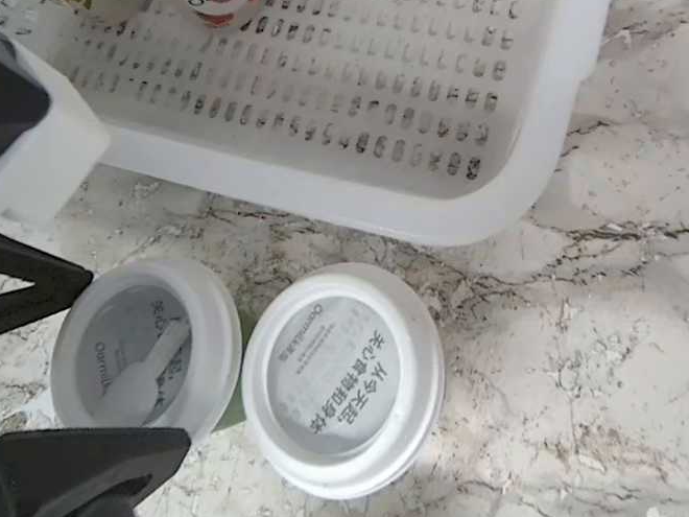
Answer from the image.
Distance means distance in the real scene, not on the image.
**How distant is the spot at <574, 158> from the spot at <488, 117>? A rough figure will do.**
~4 cm

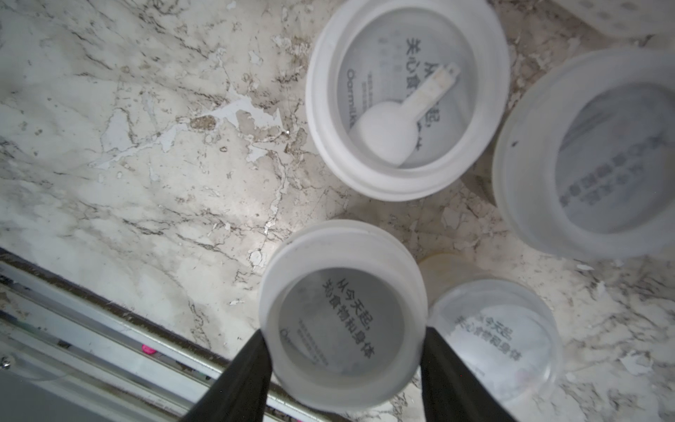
**How distant is the spot at <583, 273> from the spot at <116, 138>? A rough figure will do.**
~34 cm

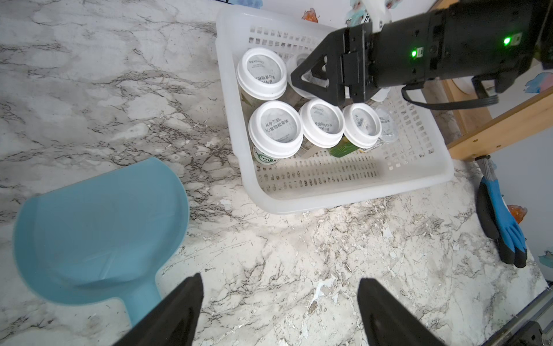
**How distant is the spot at <88, 145> from the spot at <265, 42>? A rough figure will do.**
~27 cm

